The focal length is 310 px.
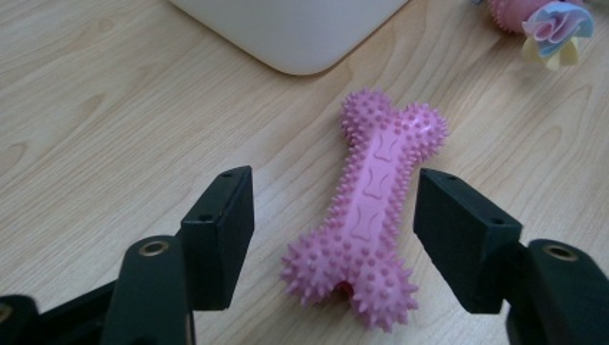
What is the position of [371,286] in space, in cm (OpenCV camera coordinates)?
(2.5, 4.3, 11.8)

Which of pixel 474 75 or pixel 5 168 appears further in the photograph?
pixel 474 75

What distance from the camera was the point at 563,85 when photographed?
8.27 inches

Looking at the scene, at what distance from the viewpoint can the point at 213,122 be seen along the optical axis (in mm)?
191

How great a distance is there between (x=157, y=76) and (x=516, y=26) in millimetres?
248

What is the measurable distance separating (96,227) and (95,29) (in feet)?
0.51

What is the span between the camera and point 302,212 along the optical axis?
167mm

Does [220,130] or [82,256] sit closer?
[82,256]

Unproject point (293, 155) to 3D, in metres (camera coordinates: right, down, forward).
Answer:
(-0.006, -0.010, 0.182)

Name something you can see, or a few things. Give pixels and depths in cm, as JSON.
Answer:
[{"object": "ball toy", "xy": [536, 16], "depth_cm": 18.2}, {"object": "bone", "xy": [369, 209], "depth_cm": 13.7}]

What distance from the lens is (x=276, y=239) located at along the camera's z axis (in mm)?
160

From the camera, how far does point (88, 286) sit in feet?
0.48

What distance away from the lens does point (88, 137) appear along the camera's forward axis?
0.604ft

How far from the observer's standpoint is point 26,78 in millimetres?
204

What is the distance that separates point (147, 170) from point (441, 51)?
212mm

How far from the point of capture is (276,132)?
0.619 feet

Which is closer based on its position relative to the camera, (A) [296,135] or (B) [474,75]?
(A) [296,135]

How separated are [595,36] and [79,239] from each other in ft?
1.21
